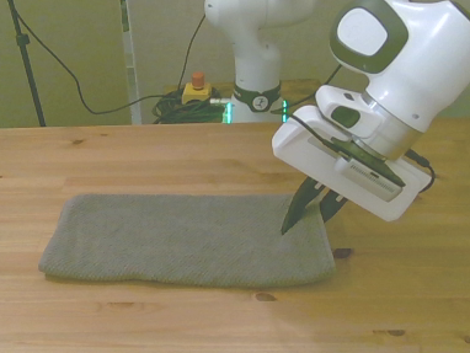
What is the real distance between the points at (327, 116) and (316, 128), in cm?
2.7
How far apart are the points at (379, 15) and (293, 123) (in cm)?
15.6
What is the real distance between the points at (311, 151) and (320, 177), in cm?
3.9
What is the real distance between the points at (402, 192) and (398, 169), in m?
0.035
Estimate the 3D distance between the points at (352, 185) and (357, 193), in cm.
1.5
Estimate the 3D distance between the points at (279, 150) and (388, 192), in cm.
15.1
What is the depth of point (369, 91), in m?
0.575
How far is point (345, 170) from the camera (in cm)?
61.1
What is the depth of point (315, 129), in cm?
59.4
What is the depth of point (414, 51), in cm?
53.8
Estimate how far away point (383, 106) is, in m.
0.558
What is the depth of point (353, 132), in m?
0.571
